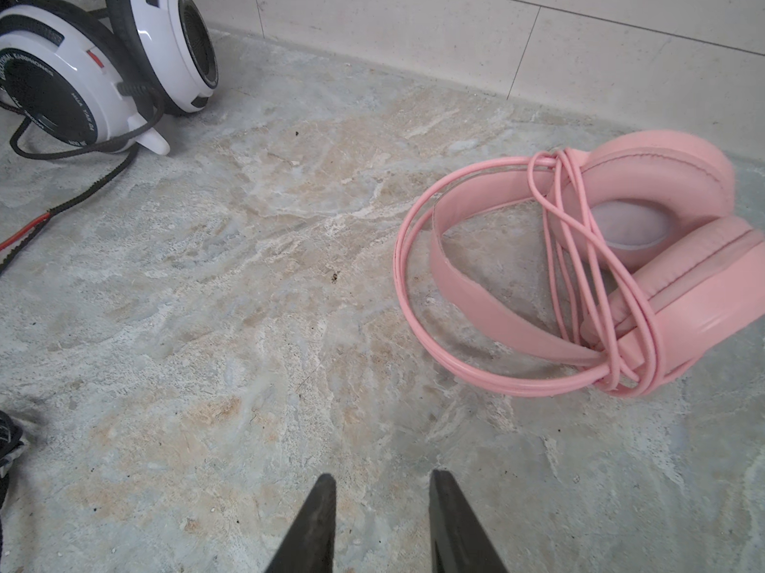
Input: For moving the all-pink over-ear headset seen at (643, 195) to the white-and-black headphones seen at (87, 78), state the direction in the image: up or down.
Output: up
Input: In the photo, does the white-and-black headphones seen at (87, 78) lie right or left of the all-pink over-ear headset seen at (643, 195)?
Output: left
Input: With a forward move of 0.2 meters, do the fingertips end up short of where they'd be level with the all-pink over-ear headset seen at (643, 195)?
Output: No.
